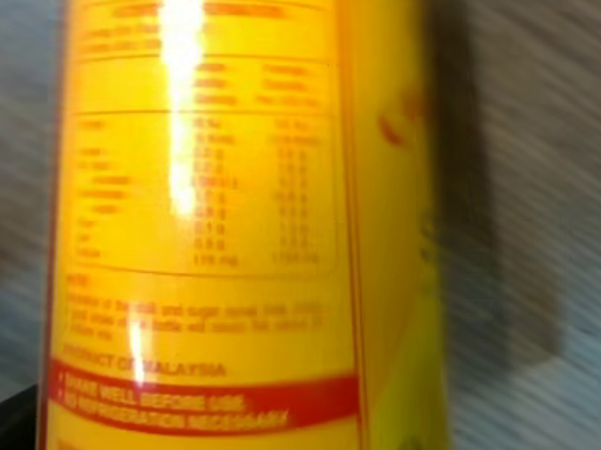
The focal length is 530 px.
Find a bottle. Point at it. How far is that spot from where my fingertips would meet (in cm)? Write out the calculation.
Where the fingertips would meet: pixel (355, 394), depth ≈ 9.5 cm
Bottle: pixel (243, 382), depth ≈ 5.4 cm
Forward = object depth - fingertip depth = 5.4 - 9.5 = -4.1 cm
Right of the fingertips ≈ -1.1 cm
Down from the fingertips ≈ -1.6 cm
Total distance = sqrt(forward^2 + right^2 + down^2) = sqrt((-4.1)^2 + (-1.1)^2 + (-1.6)^2) = 4.5 cm
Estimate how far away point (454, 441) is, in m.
0.117
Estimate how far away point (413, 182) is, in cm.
6.6
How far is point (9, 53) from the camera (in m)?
0.103
